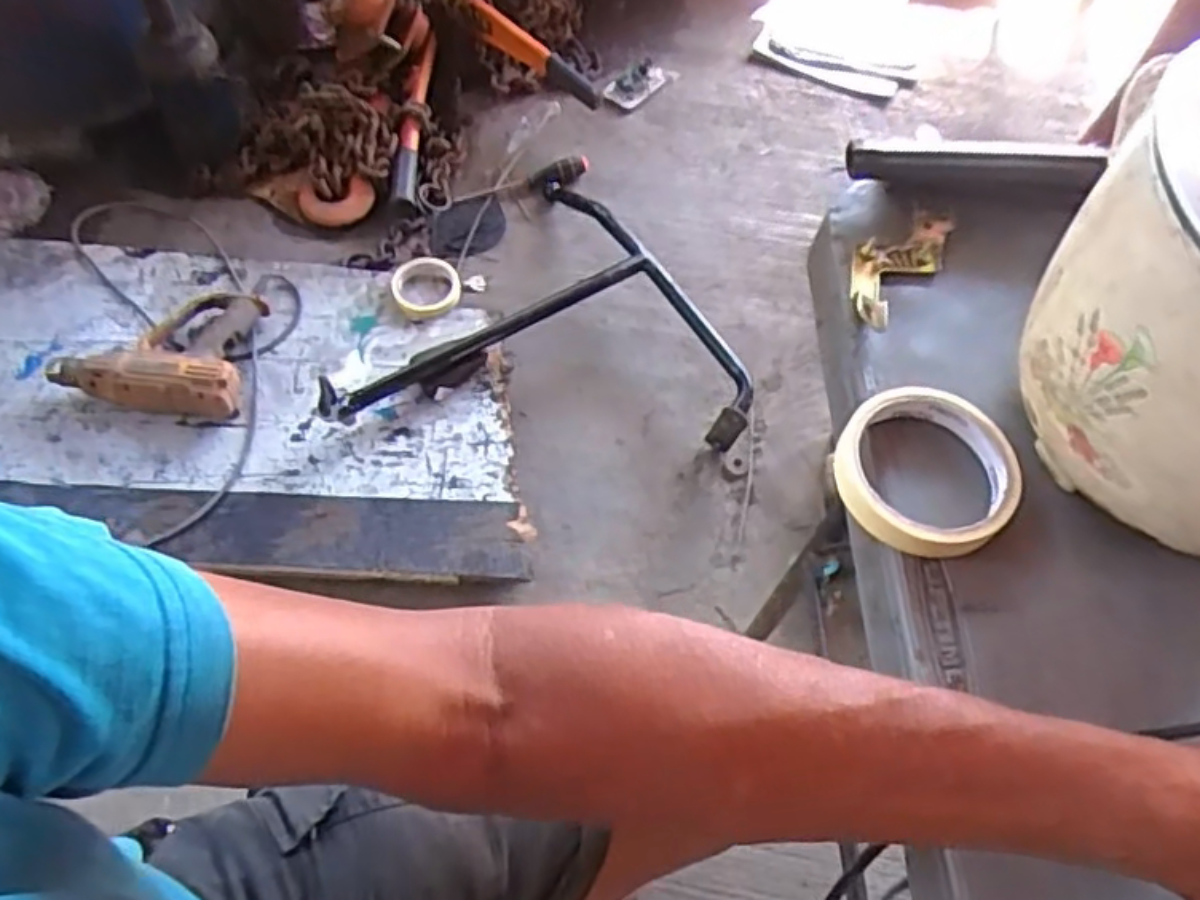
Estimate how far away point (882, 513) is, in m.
0.447
